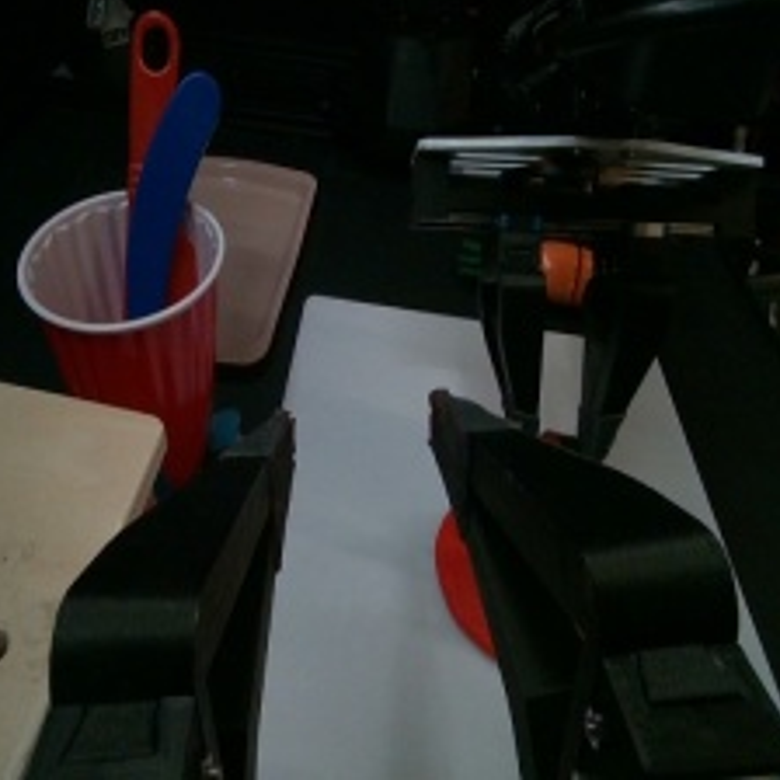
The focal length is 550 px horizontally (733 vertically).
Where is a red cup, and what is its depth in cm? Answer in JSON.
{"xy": [71, 273], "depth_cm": 28.5}
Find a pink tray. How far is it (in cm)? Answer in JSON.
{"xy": [262, 210], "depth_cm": 49.1}
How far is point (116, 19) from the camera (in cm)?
70.4
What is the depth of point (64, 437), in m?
0.200
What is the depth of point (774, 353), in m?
0.421
